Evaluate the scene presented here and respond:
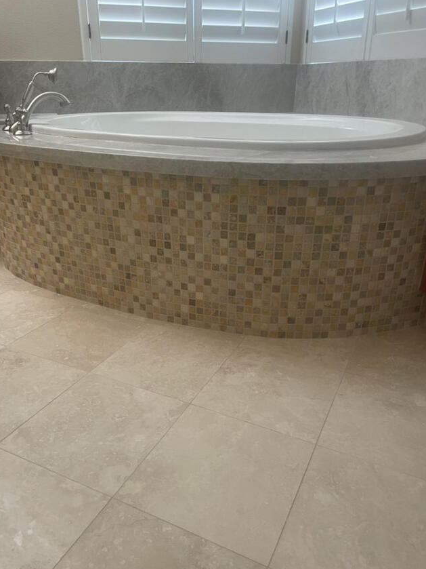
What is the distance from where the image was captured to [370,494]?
957 mm

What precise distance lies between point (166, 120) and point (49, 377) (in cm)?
170

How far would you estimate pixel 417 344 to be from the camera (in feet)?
4.91

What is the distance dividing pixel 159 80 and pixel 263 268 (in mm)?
1745

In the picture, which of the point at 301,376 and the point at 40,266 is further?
the point at 40,266

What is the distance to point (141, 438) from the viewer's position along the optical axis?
1104 millimetres

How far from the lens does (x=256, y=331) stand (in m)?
1.53

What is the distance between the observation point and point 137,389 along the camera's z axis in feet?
4.20

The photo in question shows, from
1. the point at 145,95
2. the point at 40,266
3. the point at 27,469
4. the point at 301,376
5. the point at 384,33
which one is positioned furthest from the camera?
the point at 145,95

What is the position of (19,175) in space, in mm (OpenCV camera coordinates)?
(-685, -387, 1707)

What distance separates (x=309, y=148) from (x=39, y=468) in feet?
3.65

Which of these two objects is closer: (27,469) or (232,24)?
(27,469)

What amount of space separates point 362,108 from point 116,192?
156 cm

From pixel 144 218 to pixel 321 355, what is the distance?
2.25 ft

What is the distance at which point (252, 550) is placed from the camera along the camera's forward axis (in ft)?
2.76

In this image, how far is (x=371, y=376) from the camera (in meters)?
1.35

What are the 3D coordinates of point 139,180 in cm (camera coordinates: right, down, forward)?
(-22, -31, 146)

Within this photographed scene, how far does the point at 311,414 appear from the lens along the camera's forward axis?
3.91 ft

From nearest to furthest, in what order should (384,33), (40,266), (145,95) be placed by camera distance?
1. (40,266)
2. (384,33)
3. (145,95)

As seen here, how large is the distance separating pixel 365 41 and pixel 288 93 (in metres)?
0.65

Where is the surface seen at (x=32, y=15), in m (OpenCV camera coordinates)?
(-0.92, -1.37, 2.45)

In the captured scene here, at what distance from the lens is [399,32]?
2.18m

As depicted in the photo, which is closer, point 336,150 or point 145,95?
point 336,150
